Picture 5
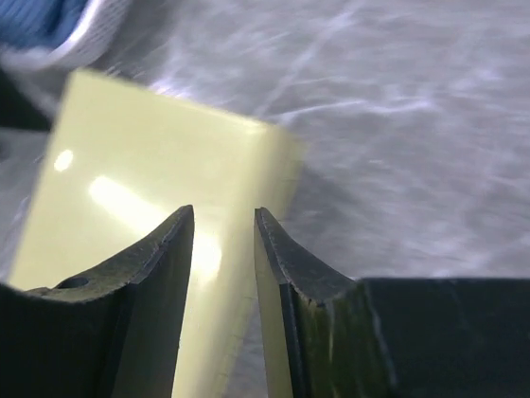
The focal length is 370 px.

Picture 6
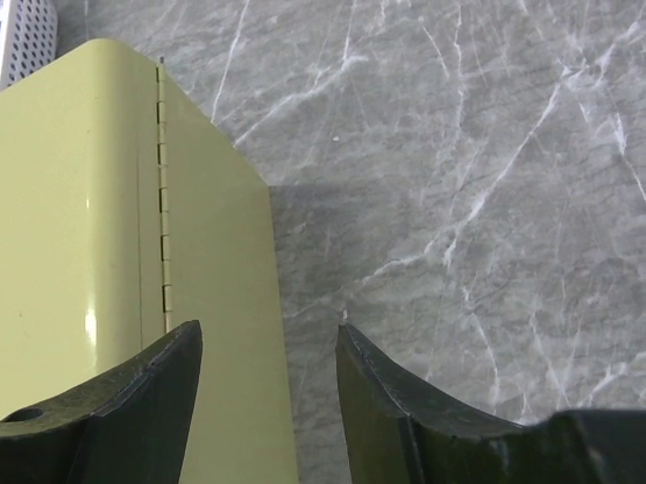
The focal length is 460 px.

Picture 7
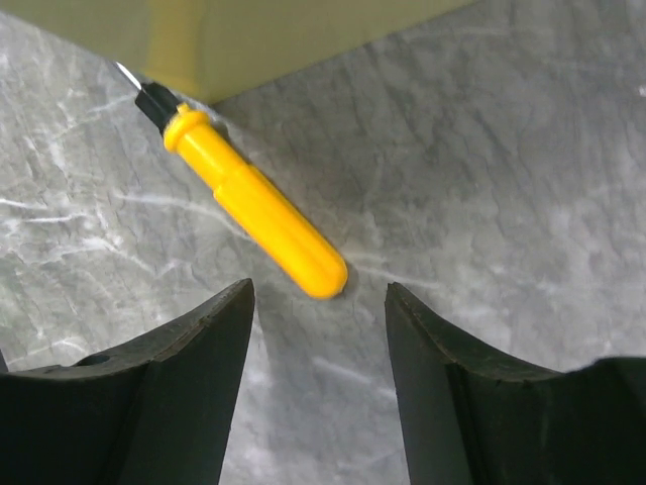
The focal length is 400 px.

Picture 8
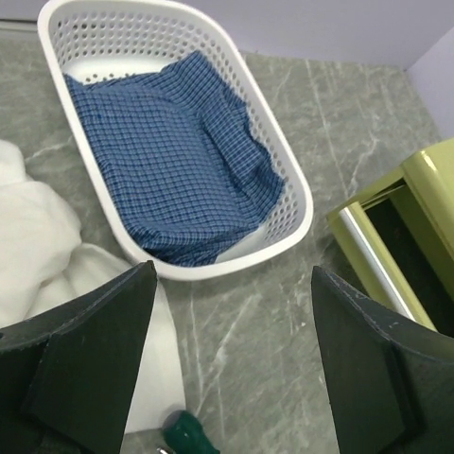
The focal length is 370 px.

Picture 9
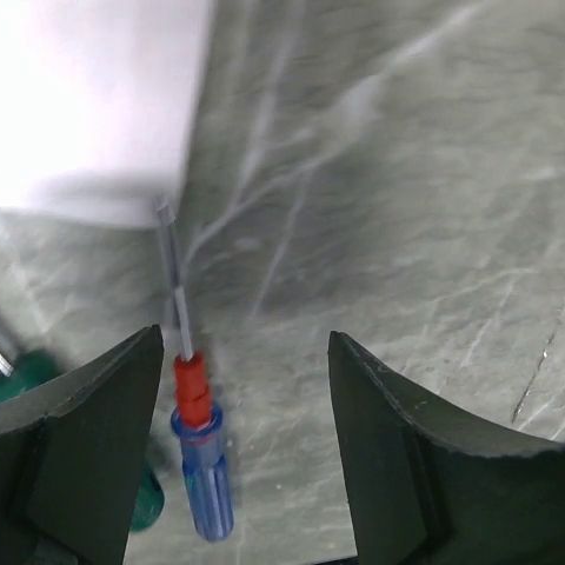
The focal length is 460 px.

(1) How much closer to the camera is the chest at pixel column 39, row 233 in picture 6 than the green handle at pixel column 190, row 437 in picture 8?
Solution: 11.9 centimetres
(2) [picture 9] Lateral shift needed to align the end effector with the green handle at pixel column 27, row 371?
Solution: left: 7.3 centimetres
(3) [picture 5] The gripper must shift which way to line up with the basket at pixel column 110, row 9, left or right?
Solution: left
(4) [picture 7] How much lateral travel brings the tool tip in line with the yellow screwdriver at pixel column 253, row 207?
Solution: left: 2.2 centimetres
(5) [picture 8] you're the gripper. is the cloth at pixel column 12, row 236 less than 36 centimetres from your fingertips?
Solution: yep
